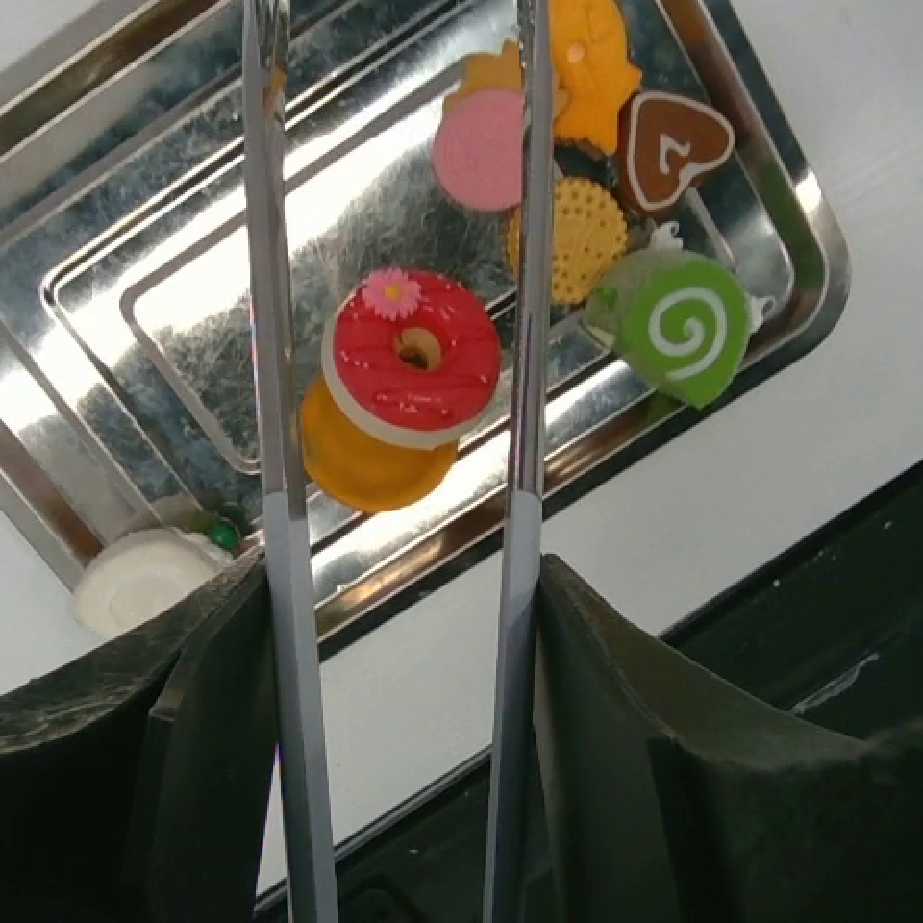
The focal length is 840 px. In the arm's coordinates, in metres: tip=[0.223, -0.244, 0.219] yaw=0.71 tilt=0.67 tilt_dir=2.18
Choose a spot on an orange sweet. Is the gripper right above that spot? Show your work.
Orange sweet: at (377, 475)
Going straight down, the gripper lands at: (394, 421)
Gap right in the picture ≈ -0.006 m
Gap up in the picture ≈ -0.022 m
Picture right, in the arm's axes = (cos(yaw), sin(yaw)) = (cos(0.71), sin(0.71)) = (0.758, 0.652)
Picture up, in the arm's axes = (-sin(yaw), cos(yaw)) = (-0.652, 0.758)
Move = gap right · picture right + gap up · picture up = -0.006 · (0.758, 0.652) + (-0.022) · (-0.652, 0.758) = (0.010, -0.021) m
Target = tip + move = (0.223, -0.244) + (0.010, -0.021) = (0.233, -0.265) m
Length of the move = √(0.010² + (-0.021)²) = 0.023 m
Lined up (within 0.02 m)? 0.023 ≥ 0.02, so no
